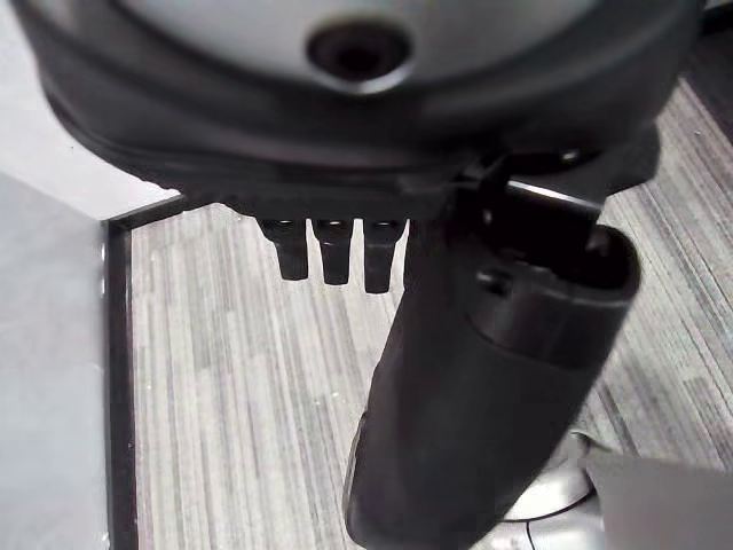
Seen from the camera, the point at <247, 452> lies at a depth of 63 centimeters.
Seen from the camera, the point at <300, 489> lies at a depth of 59 centimeters.
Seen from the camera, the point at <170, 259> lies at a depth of 78 centimeters.
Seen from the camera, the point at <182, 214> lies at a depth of 81 centimeters.
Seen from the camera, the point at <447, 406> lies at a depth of 8 centimeters.
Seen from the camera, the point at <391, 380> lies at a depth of 11 centimeters.
